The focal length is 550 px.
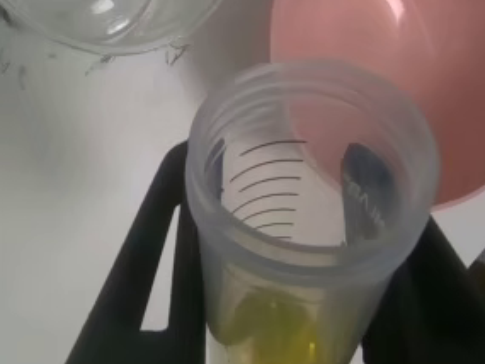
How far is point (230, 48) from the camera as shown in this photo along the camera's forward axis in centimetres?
27.7

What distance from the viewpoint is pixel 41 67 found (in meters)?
0.248

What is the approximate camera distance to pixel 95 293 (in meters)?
0.279

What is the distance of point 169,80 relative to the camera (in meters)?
0.270

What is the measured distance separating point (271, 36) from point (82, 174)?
0.381 feet

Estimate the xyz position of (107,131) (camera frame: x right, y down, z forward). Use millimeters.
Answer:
(-65, -24, 264)

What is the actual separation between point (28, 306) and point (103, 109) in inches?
4.08

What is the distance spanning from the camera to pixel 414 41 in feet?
0.966

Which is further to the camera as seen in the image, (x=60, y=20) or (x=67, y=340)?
(x=67, y=340)

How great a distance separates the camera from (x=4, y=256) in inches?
10.20

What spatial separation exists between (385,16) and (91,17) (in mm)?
148

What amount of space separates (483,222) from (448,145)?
0.108m

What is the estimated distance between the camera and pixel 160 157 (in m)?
0.276

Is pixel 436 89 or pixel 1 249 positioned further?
pixel 436 89

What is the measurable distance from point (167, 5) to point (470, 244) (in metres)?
0.244

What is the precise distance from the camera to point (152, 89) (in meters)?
0.268

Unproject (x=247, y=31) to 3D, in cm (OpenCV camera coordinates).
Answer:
(0.2, -7.6, 27.9)

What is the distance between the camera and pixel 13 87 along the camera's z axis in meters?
0.246

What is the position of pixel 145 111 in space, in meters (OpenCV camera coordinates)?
(-0.047, -0.034, 0.269)

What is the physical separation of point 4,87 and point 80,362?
0.664ft
